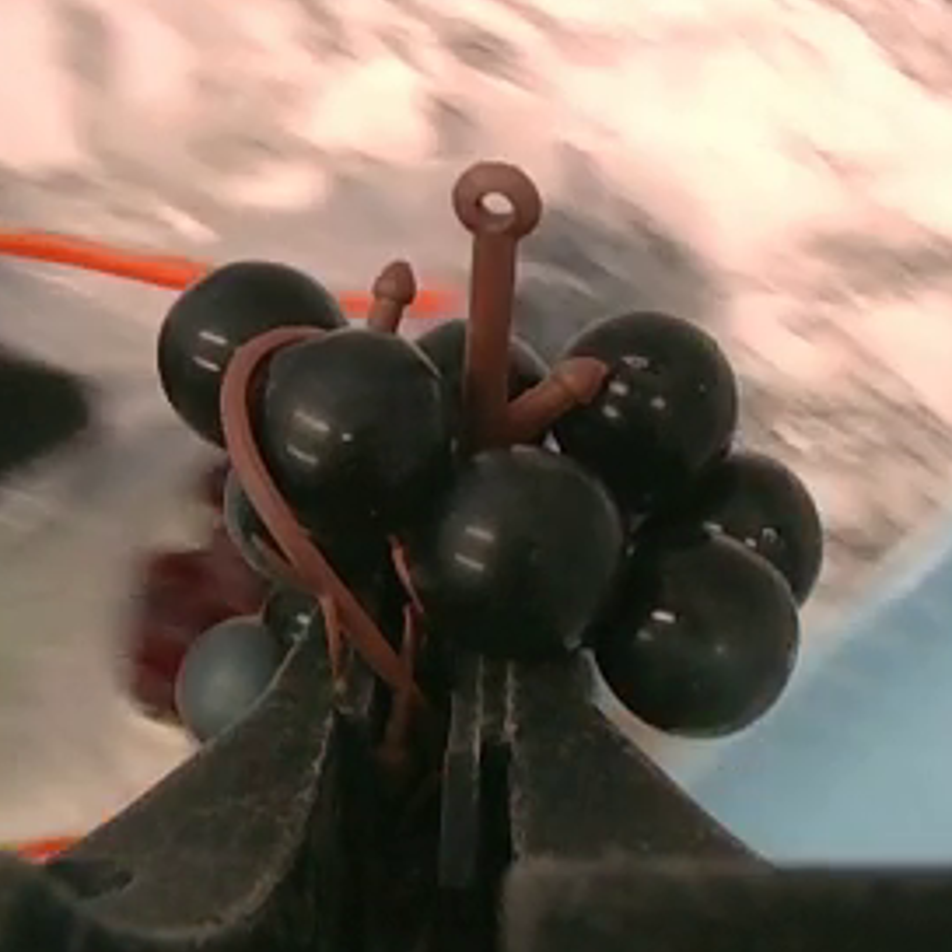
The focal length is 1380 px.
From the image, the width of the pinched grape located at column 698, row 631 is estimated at 0.8 inches.
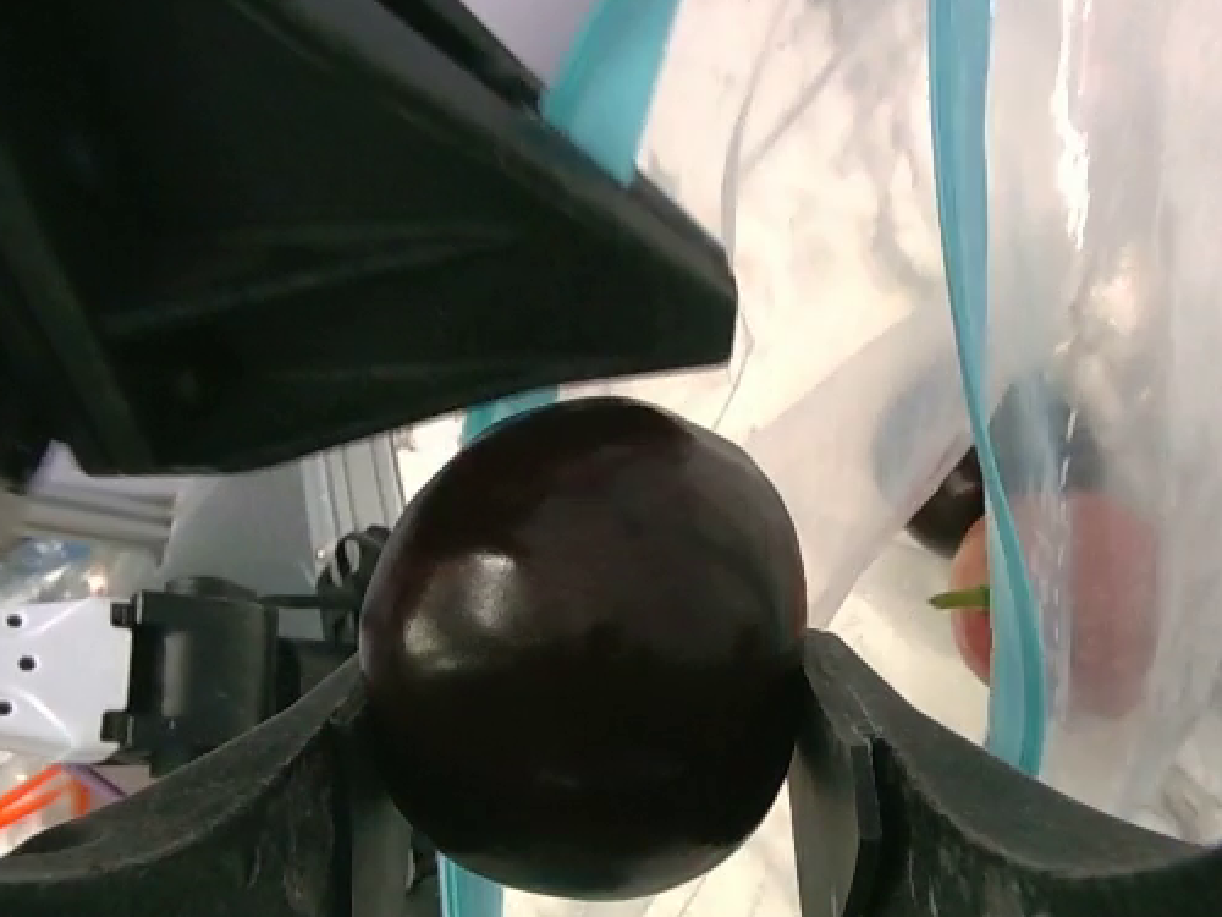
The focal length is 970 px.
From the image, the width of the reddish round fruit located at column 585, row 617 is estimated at 2.1 inches.
